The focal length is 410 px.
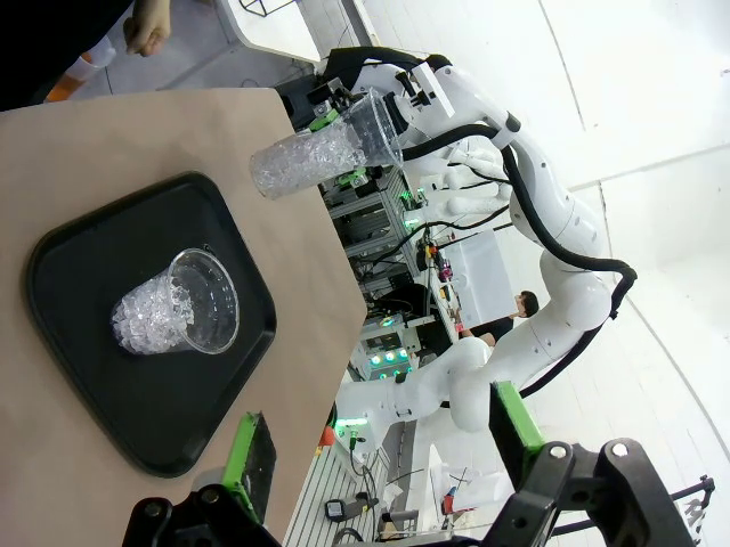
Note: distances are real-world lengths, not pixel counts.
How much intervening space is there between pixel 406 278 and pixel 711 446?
8.471ft

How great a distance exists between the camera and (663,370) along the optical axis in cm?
282.4

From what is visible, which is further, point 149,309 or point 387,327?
point 387,327

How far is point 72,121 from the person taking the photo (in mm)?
317

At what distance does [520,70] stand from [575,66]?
0.551m

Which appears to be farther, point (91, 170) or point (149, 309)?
point (91, 170)

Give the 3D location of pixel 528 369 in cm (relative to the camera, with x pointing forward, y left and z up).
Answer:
(79.4, -31.7, -15.3)

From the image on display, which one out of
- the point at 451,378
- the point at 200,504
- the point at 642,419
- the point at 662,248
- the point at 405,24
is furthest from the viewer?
the point at 662,248

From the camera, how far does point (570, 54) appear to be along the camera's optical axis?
3.090 m

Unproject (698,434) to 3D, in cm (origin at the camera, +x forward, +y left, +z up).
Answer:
(211.4, -226.8, -97.4)

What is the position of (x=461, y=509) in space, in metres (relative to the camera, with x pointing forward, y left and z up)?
(1.107, -0.263, -0.647)

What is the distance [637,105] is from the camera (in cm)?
316.7

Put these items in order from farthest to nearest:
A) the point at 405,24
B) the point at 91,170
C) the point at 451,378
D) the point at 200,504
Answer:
the point at 405,24 > the point at 451,378 > the point at 91,170 > the point at 200,504

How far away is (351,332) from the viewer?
0.941 meters

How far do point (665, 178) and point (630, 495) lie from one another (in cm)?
471.9

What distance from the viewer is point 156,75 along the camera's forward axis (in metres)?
1.651

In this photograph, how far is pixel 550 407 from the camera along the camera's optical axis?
3210 mm

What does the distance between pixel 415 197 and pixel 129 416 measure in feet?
9.524

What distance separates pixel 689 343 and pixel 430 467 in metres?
3.062

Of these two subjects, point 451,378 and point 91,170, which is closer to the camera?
point 91,170

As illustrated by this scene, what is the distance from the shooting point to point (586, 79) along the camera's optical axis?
3179 mm

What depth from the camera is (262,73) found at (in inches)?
108.09

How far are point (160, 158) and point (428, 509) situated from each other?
1.196 meters
